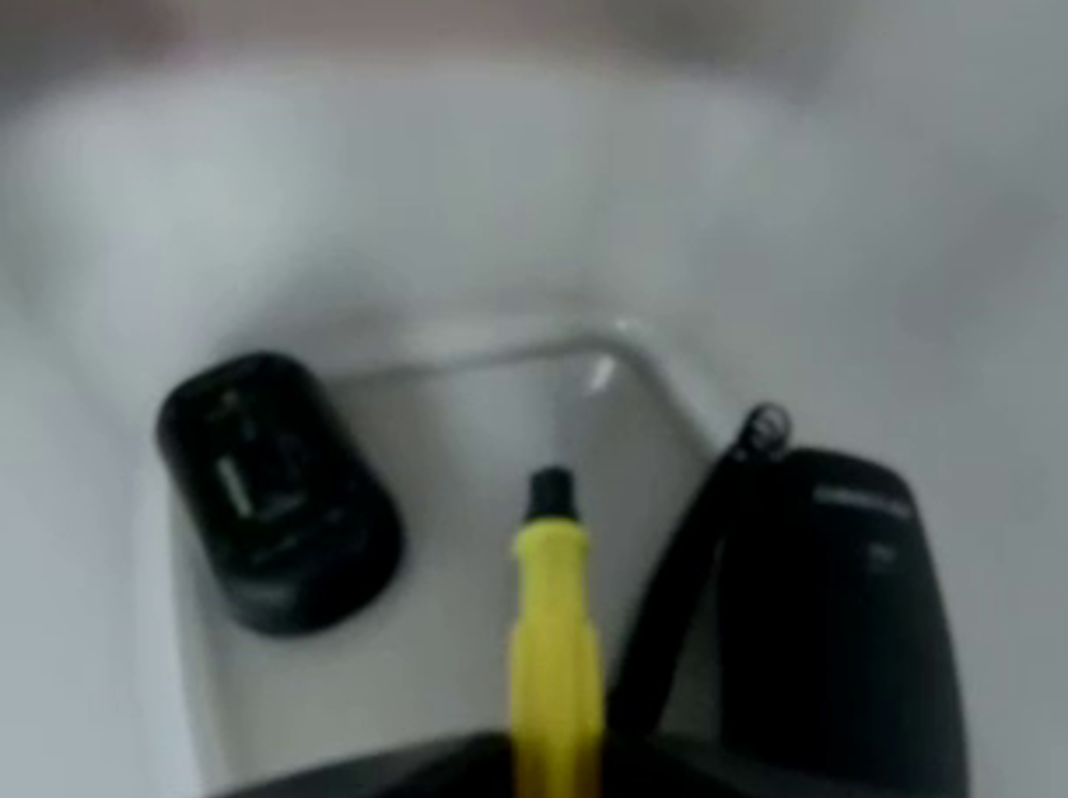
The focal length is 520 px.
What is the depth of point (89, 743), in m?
0.11
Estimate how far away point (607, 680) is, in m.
0.15
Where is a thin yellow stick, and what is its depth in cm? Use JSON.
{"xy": [551, 680], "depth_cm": 10.9}
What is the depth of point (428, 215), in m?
0.18
